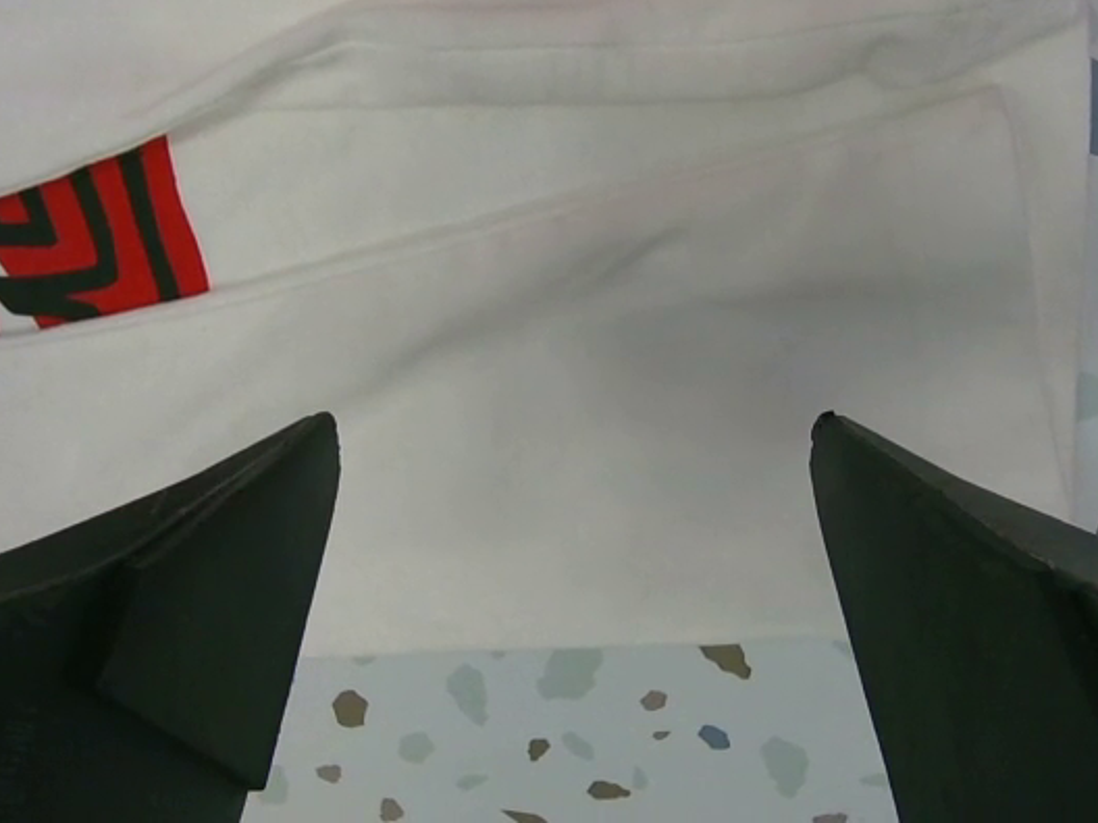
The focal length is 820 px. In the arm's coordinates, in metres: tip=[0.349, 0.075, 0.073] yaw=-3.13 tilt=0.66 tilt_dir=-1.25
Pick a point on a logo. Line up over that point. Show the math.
Logo: at (44, 250)
Going straight down, the gripper lands at: (631, 348)
Gap right in the picture ≈ -0.173 m
Gap up in the picture ≈ 0.021 m
Picture right, in the arm's axes = (cos(yaw), sin(yaw)) = (cos(-3.13), sin(-3.13)) = (-1.000, -0.012)
Picture up, in the arm's axes = (-sin(yaw), cos(yaw)) = (0.012, -1.000)
Move = gap right · picture right + gap up · picture up = -0.173 · (-1.000, -0.012) + 0.021 · (0.012, -1.000) = (0.173, -0.019) m
New position = tip + move = (0.349, 0.075) + (0.173, -0.019) = (0.522, 0.056) m
Length of the move = √(0.173² + (-0.019)²) = 0.174 m
Lined up to begin with (within 0.02 m)? 0.174 ≥ 0.02, so no
